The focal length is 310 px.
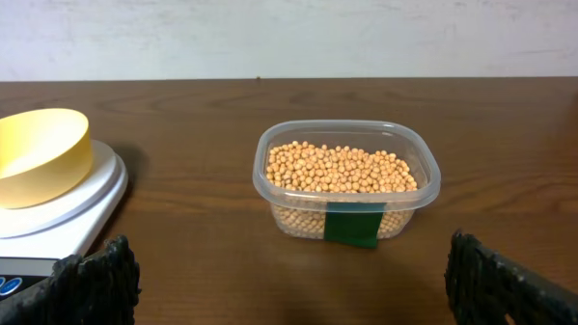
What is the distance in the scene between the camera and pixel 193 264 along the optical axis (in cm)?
28.2

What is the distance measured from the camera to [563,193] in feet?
1.114

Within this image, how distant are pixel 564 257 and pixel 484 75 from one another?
425 mm

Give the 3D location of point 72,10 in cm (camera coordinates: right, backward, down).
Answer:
(-37.1, -52.6, -26.2)

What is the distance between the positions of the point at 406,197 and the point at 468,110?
327mm

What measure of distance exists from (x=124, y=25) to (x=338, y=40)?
378mm

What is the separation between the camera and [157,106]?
0.531 metres

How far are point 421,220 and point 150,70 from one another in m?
0.539

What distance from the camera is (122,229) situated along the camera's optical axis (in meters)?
0.318

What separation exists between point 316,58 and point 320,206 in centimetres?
40.3

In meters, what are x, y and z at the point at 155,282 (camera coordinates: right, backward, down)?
(-0.115, -0.270, 0.103)

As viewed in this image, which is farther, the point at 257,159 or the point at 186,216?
the point at 186,216

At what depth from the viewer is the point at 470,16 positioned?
53.3 cm

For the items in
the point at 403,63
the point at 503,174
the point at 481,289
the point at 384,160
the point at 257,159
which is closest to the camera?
the point at 481,289

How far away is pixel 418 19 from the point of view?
536mm

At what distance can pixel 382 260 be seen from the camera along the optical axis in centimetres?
28.1

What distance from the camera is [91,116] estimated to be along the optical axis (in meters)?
0.510

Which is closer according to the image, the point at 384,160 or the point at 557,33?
the point at 384,160

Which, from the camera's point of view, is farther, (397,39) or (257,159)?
(397,39)

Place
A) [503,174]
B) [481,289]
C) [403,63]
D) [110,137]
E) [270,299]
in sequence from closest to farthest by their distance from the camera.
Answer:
1. [481,289]
2. [270,299]
3. [503,174]
4. [110,137]
5. [403,63]

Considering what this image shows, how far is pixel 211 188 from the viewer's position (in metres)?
0.363

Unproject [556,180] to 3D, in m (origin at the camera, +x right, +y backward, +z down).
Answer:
(0.303, -0.355, 0.021)

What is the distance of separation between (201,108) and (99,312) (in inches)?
18.50
